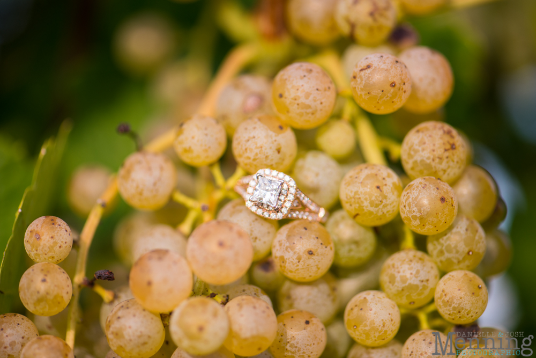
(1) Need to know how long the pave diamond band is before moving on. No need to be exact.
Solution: About 19 millimetres.
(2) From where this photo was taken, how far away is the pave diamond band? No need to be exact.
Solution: About 123 millimetres.
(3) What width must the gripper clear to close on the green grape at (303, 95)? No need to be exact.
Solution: About 14 millimetres.
